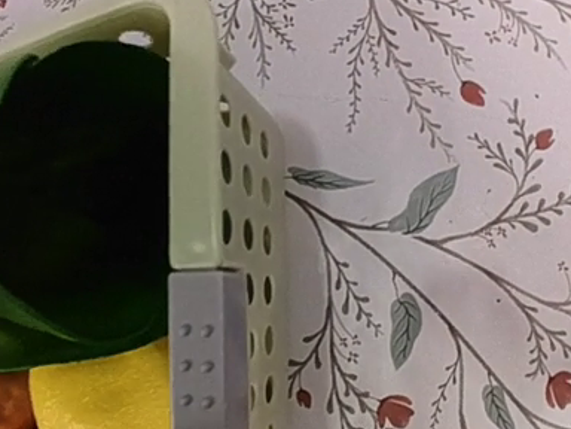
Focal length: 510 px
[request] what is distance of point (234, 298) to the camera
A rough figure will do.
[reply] Roughly 91 mm from the viewpoint.
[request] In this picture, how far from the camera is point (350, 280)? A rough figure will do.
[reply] 162 mm or so.
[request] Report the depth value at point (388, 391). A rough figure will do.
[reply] It's roughly 152 mm from the lens.
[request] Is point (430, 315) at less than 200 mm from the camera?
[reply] Yes.
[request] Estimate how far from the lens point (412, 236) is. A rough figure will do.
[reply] Maybe 157 mm.
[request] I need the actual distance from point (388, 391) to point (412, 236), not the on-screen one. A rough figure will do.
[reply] About 49 mm.
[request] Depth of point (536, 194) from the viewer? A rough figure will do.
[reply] Estimated at 146 mm.
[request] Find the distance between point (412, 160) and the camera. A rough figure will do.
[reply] Looks like 161 mm.
